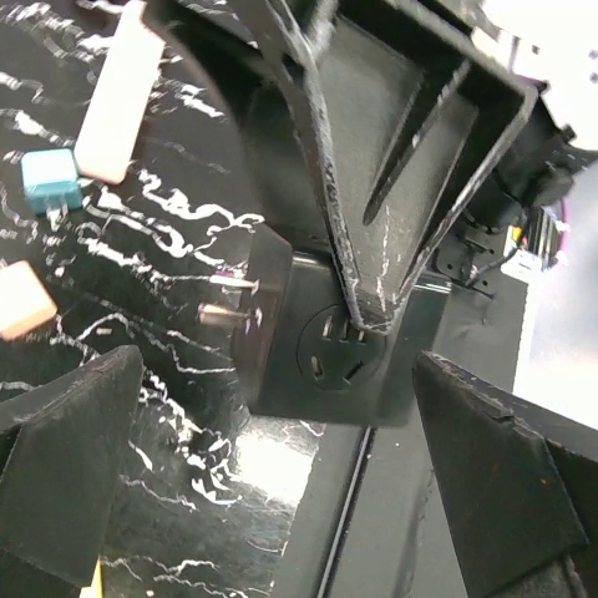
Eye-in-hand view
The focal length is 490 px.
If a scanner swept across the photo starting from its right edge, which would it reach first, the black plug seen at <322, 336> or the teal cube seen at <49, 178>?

The black plug

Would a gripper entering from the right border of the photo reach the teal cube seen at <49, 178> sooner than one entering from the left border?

No

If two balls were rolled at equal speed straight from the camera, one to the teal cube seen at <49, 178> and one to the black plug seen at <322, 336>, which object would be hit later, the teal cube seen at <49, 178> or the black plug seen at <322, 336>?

The teal cube

